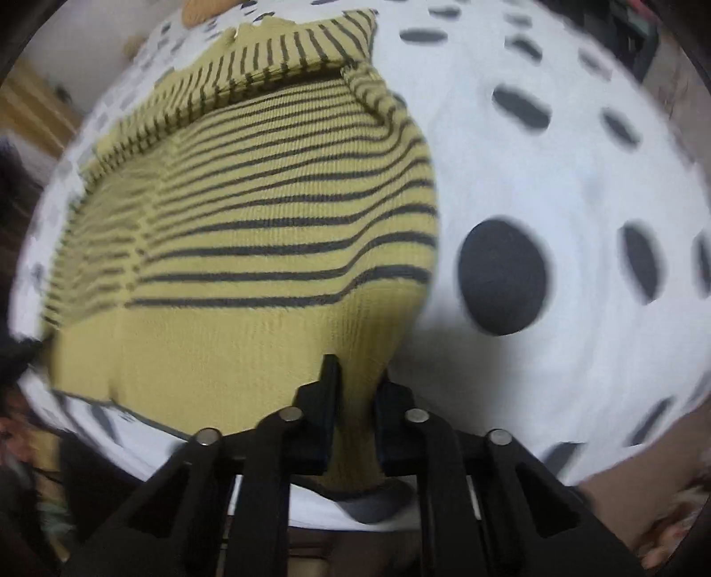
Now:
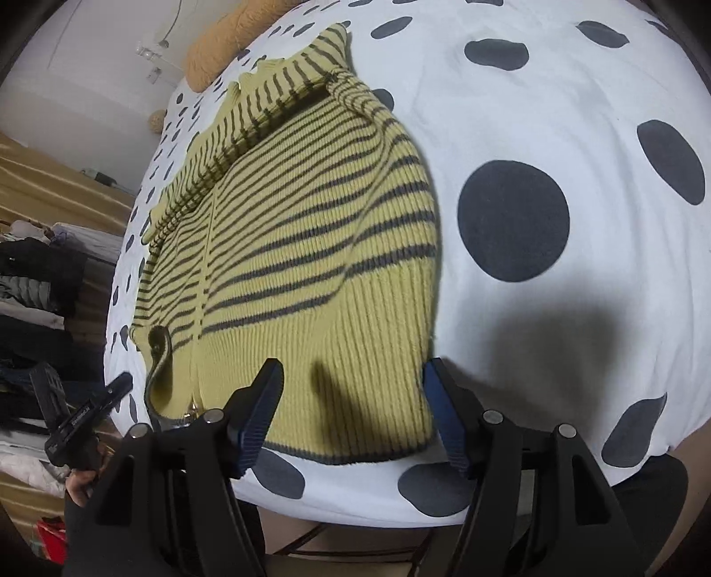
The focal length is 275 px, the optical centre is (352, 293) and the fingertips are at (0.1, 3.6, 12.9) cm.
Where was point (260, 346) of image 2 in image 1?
[209, 336]
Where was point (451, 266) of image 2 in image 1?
[440, 303]
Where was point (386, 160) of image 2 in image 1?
[401, 173]
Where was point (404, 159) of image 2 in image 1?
[426, 180]
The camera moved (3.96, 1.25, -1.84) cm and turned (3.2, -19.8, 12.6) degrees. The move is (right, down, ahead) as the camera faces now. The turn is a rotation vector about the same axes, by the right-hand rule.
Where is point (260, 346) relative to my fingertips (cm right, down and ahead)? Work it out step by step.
Same point in image 1: (209, 336)
Lens distortion: too large to triangulate
Estimated depth ≈ 18.7 cm
Right of the camera ≈ -6.6 cm
Down from the camera ≈ 3.8 cm
From the fingertips = (right, down, depth) − fingertips = (-6.6, 3.8, 18.7) − (0.1, 3.6, 12.9) = (-6.7, 0.2, 5.8) cm
Is that point where the fingertips would close? no
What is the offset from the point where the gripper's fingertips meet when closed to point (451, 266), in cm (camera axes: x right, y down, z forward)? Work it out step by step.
Same point in image 1: (440, 303)
Lens distortion: small
With the camera's turn undone = (440, 303) rotated by (-3.2, 19.8, -12.6) degrees = (565, 287)
Parallax in x = 565 − 451 = 114 px
Pixels from centre = 565 − 352 = 213 px
Depth = (focal length × move right − pixels from centre × move ahead) / parallax = (275 × 3.96 − 213 × (-1.84)) / 114 = (1089 − (-391.92)) / 114 = 1480.92 / 114 = 13.0 cm
Right of the camera ≈ 4.9 cm
Down from the camera ≈ -1.3 cm
From the fingertips = (right, down, depth) − fingertips = (4.9, -1.3, 13.0) − (0.1, 3.6, 12.9) = (4.8, -4.9, 0.1) cm
Is that point where the fingertips would close? no
